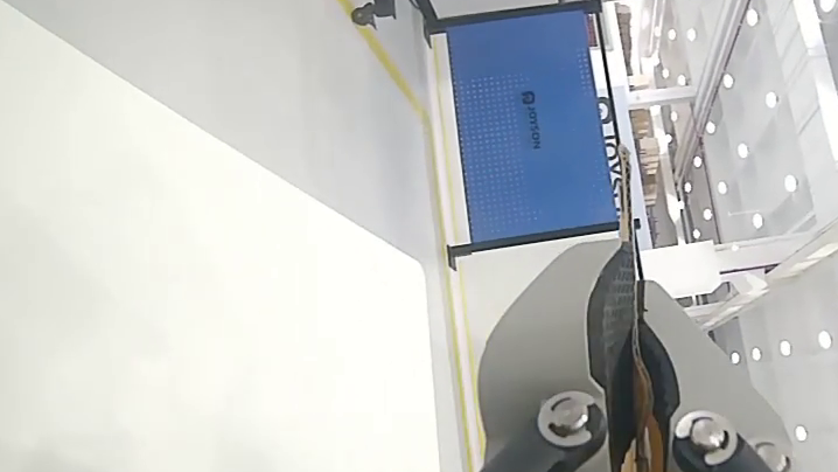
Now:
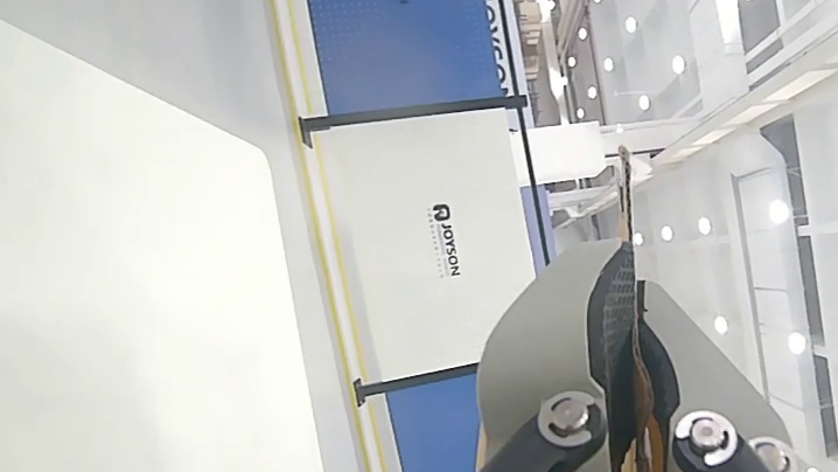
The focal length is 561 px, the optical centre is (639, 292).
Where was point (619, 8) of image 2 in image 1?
[731, 137]
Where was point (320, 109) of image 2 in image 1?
[464, 238]
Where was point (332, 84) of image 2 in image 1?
[475, 218]
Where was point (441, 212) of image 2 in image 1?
hidden
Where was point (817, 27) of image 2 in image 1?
out of view
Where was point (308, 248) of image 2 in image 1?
[450, 356]
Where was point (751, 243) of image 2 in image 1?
out of view
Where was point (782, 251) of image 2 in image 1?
out of view
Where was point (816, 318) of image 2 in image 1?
out of view
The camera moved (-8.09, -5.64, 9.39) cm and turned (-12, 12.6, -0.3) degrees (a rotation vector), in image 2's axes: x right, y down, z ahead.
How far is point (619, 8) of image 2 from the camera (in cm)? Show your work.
In image 1: (731, 137)
Lens distortion: small
Without the rotation = (731, 137) rotated by (12, -12.6, 0.3) degrees = (610, 3)
Shift in x = 610 - 619 = -9 px, too small to triangulate
Estimated depth ≈ 646.5 cm
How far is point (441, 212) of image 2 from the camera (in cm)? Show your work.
In image 1: hidden, so can't triangulate
Estimated depth ≈ 301.6 cm
